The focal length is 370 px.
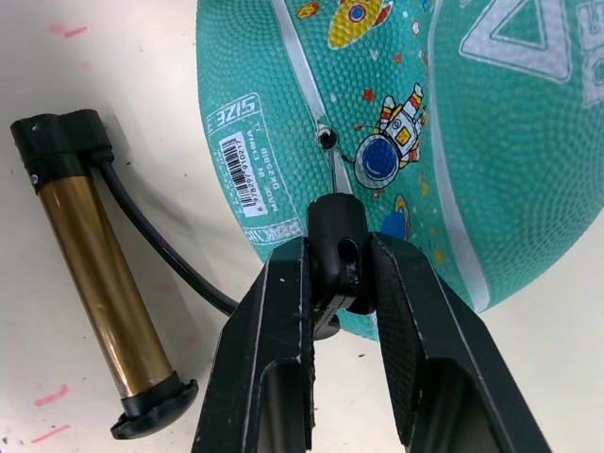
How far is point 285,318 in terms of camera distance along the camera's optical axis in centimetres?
6.6

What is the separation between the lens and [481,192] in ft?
0.336

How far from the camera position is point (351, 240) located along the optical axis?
95mm

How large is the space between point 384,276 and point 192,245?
169mm

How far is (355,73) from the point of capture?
0.403 ft

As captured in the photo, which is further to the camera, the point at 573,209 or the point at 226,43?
the point at 226,43

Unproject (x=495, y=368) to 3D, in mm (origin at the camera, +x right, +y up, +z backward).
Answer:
(32, -24, -60)

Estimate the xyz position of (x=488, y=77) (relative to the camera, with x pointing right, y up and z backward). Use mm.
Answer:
(49, 38, -96)

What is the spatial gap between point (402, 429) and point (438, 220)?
63 millimetres

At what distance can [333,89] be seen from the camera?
0.123 metres

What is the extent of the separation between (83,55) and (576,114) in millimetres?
266

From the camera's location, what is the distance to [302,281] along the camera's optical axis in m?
0.076

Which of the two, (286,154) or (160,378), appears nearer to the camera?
(286,154)

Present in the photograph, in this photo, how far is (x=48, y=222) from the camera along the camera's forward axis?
229mm

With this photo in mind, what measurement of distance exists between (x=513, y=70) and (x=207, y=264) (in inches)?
7.42

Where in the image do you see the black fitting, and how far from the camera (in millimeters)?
(336, 236), 95 millimeters

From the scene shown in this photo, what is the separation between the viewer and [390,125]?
0.125 m

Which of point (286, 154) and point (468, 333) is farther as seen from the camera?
point (286, 154)
